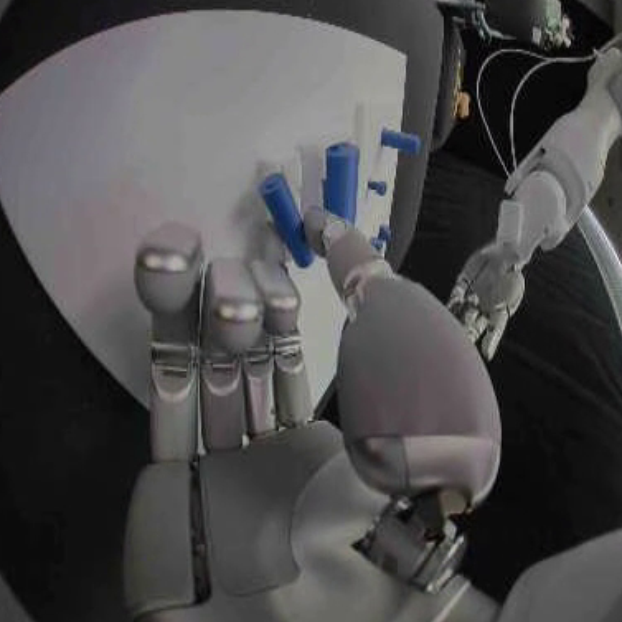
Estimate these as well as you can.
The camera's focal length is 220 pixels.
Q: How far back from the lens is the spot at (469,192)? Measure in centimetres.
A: roughly 162.0 cm
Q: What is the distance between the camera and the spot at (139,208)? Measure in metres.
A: roughly 0.070 m
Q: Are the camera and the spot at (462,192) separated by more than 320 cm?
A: no
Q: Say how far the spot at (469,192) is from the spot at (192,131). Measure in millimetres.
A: roughly 2308 mm
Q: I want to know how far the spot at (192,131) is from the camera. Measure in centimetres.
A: roughly 7.5 cm
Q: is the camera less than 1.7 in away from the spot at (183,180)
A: no
